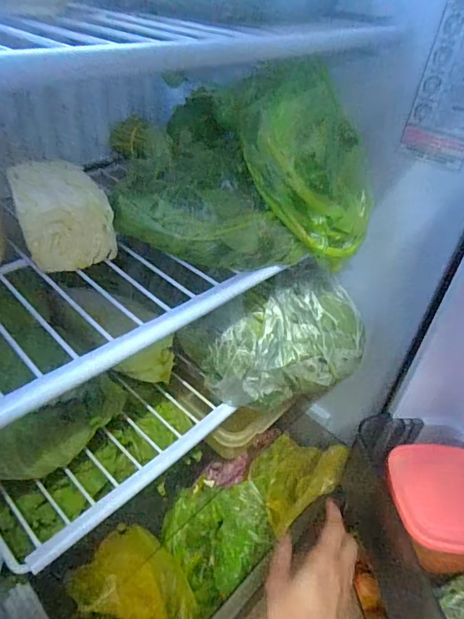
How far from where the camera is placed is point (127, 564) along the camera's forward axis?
47.3cm

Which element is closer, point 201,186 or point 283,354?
point 201,186

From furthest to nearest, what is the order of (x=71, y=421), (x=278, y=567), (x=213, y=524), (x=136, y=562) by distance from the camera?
1. (x=213, y=524)
2. (x=136, y=562)
3. (x=278, y=567)
4. (x=71, y=421)

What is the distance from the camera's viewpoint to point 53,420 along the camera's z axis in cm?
33.6

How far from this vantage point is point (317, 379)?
451 millimetres

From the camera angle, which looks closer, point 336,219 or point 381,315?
point 336,219

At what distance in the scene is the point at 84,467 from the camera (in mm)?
437

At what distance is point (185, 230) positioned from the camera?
34.3 centimetres

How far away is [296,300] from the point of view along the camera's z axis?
1.418ft

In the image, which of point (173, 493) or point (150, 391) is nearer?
point (150, 391)

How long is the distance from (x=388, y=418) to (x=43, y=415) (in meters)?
0.36

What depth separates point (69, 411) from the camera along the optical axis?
340 millimetres

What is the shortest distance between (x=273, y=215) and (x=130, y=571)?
412 millimetres

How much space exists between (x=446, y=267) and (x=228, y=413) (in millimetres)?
268

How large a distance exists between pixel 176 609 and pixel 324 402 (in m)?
0.33

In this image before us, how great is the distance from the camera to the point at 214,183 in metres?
0.36

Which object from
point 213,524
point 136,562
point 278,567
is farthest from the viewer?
point 213,524

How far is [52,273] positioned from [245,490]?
1.354 ft

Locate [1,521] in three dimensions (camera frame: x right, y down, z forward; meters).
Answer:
(-0.218, 0.200, 0.404)

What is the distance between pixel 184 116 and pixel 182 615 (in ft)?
1.80

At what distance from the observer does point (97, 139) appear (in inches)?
20.26

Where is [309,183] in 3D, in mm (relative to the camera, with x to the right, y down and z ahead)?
(57, -93, 315)

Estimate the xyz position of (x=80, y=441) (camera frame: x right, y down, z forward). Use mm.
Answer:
(-129, 113, 363)
